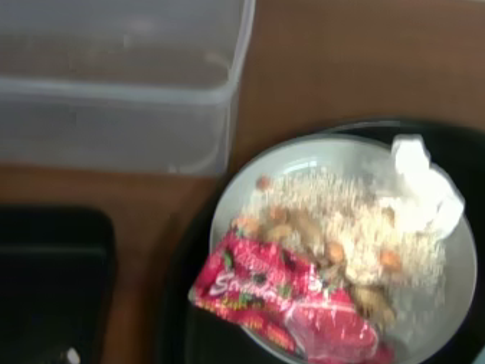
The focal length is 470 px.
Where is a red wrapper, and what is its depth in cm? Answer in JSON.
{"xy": [258, 287], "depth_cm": 28.9}
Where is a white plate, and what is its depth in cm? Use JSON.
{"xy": [341, 153], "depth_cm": 38.1}
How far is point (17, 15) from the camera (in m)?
0.440
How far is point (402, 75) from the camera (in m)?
0.473
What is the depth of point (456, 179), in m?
0.396
